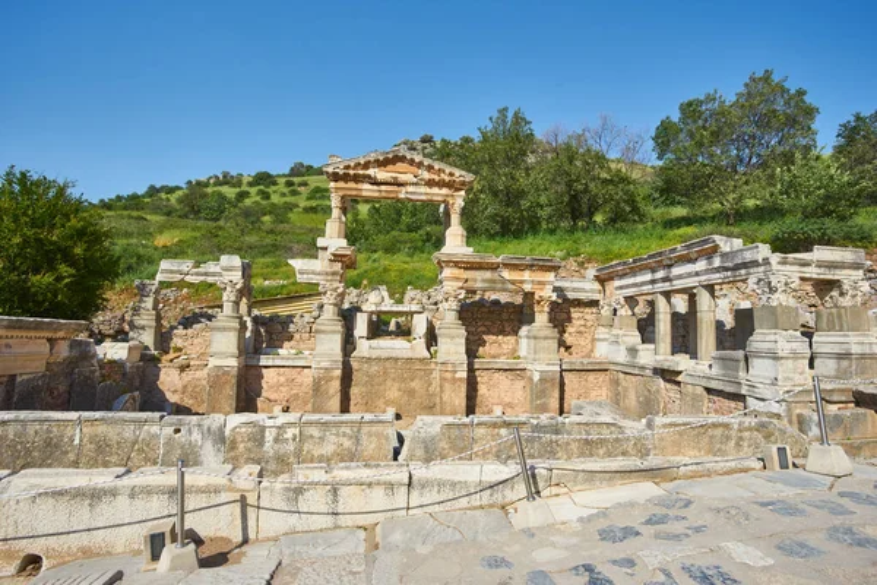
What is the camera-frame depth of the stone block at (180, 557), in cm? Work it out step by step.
Opposite edges: (157, 565), (199, 565)
Physical span across the line of sight ≈ 33.8 cm
Span in pixels = 199 − 157 = 42 px
Focal length ≈ 500 px
Distance = focal length × physical span / span in pixels = 500 × 33.8 / 42 = 402.4 cm
